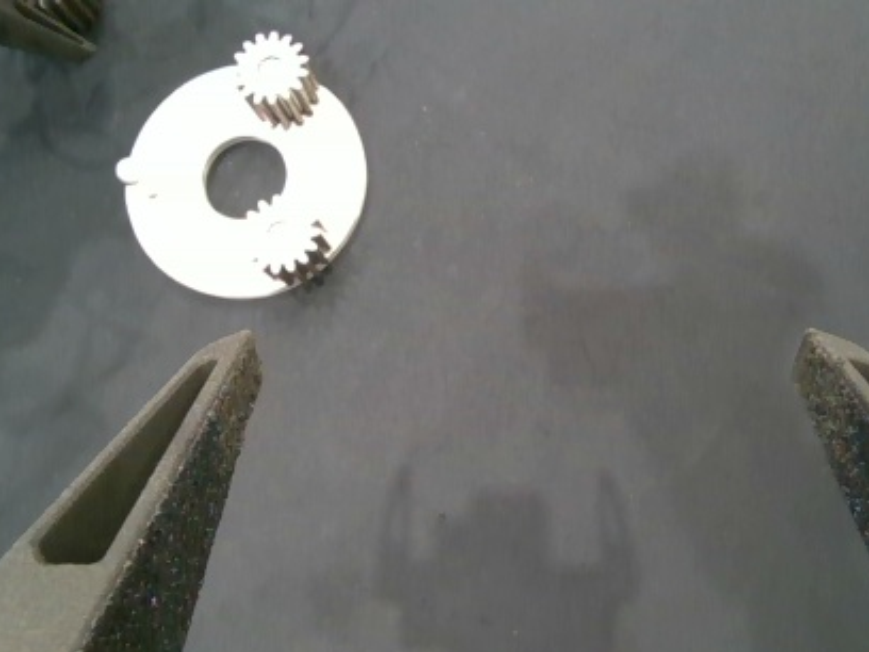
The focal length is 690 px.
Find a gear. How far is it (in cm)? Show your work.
Location: (275, 82)
Endpoints: (238, 86), (312, 74)
Apparent size = sqrt((312 - 238)^2 + (86 - 74)^2) = 75 px
Physical size ≈ 4.0 cm
Distance = focal length * physical size / apparent size = 690 * 4.0 / 75 = 36.8 cm
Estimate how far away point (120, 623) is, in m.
0.075
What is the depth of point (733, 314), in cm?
36.9
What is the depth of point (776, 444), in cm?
35.9
